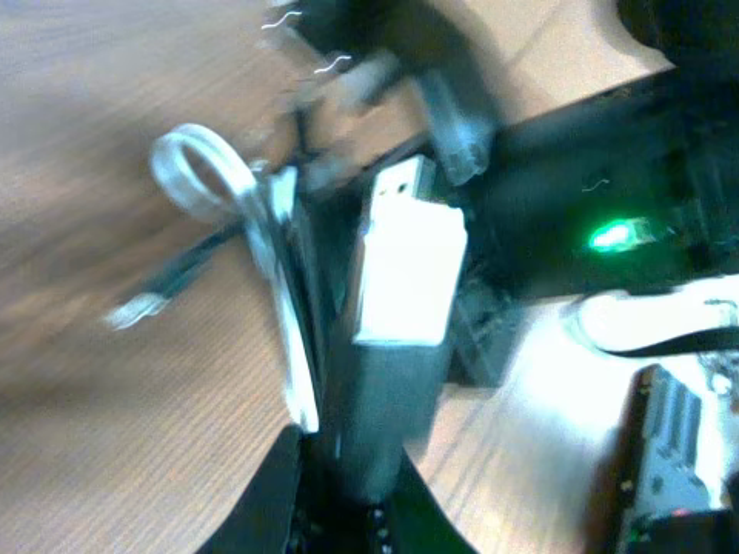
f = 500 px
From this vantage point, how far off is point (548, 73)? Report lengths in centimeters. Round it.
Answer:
76
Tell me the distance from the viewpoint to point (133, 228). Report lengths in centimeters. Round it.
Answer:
36
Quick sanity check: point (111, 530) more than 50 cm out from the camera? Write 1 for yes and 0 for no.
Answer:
0
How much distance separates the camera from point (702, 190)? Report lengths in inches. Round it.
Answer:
4
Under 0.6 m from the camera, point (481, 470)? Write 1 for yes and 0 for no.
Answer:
1
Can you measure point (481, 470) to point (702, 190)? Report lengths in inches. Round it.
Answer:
13
